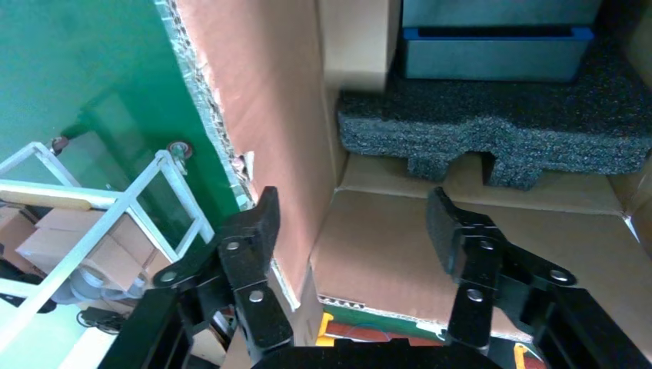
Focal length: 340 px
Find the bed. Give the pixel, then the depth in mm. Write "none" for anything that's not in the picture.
none
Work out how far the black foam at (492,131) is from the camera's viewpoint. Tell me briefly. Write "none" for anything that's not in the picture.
The camera is separated from the black foam at (492,131) by 295 mm.
